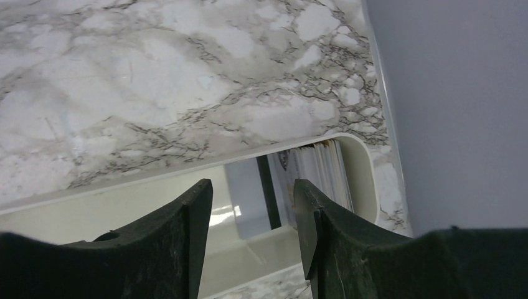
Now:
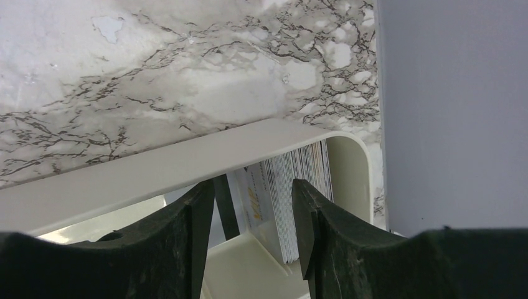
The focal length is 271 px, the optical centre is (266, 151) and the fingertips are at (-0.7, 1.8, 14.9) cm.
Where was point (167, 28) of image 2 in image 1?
[236, 81]
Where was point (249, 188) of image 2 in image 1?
[288, 184]
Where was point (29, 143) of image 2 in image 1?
[156, 147]
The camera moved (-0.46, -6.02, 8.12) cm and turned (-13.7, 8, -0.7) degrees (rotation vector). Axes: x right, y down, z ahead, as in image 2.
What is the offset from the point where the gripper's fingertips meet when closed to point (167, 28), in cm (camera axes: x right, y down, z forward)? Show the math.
Match in image 1: (236, 81)
Lens distortion: small
Without the rotation = (236, 81) rotated by (13.7, -8, 0.7) degrees = (193, 2)
Parallax in x = 193 − 167 = 26 px
Pixels from centre = 193 − 266 = -73 px
Depth = (focal length × move right − pixels from centre × move ahead) ÷ parallax = (271 × (-0.46) − (-73) × 8.12) ÷ 26 = (-124.66 − (-592.76)) ÷ 26 = 468.1 ÷ 26 = 18.0 cm
Right of the camera = (x − centre x) × depth ÷ focal length = (167 − 266) × 18.0 ÷ 271 = -6.6 cm
Down from the camera = (y − centre y) × depth ÷ focal length = (28 − 151) × 18.0 ÷ 271 = -8.2 cm
Offset = (right, down, depth) − fingertips = (-6.6, -8.2, 18.0) − (-0.7, 1.8, 14.9) = (-5.9, -10.0, 3.1) cm
Between the fingers? no
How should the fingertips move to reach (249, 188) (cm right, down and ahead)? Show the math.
Match in image 1: (288, 184)
Lens distortion: small
Without the rotation = (288, 184) rotated by (13.7, -8, 0.7) degrees = (250, 119)
Parallax in y = 119 − 188 = -69 px
Pixels from centre = 119 − 151 = -32 px
Depth = (focal length × move down − pixels from centre × move ahead) ÷ parallax = (271 × (-6.02) − (-32) × 8.12) ÷ (-69) = (-1631.42 − (-259.84)) ÷ (-69) = -1371.58 ÷ (-69) = 19.9 cm
Right of the camera = (x − centre x) × depth ÷ focal length = (249 − 266) × 19.9 ÷ 271 = -1.2 cm
Down from the camera = (y − centre y) × depth ÷ focal length = (188 − 151) × 19.9 ÷ 271 = 2.7 cm
Offset = (right, down, depth) − fingertips = (-1.2, 2.7, 19.9) − (-0.7, 1.8, 14.9) = (-0.5, 0.9, 5.0) cm
Between the fingers? no
